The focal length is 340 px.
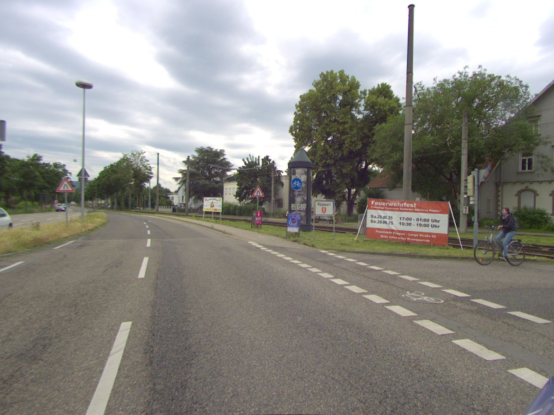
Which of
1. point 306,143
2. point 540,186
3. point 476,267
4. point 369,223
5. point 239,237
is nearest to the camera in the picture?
point 476,267

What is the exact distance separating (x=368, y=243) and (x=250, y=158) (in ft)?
182

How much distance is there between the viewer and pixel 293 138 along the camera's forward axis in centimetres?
5749

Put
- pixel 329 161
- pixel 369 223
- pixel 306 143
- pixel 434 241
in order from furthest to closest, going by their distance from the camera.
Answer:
1. pixel 306 143
2. pixel 329 161
3. pixel 369 223
4. pixel 434 241

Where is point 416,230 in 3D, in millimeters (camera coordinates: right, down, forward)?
(5969, 957, 14492)

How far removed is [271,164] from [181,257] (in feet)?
191

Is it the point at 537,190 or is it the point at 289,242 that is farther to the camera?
the point at 537,190

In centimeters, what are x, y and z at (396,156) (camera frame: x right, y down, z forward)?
(1235, -507, 3483)

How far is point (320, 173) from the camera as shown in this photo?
53000 mm

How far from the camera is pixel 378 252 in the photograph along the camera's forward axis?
11.6 m

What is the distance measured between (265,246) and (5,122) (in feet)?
29.4

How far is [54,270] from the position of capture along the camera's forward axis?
8.06 metres

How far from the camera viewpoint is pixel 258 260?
9699 millimetres

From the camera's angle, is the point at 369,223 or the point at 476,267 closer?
the point at 476,267

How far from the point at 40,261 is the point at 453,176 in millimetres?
36210

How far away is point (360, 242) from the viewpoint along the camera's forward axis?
14111 millimetres

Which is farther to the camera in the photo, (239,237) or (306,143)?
(306,143)

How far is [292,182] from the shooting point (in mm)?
16604

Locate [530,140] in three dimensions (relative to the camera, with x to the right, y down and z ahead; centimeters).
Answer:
(2080, -526, 2739)

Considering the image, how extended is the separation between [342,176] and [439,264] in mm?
40742

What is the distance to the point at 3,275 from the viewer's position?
7.51 metres

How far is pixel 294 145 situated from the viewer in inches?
2138

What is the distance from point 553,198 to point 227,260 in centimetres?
3673
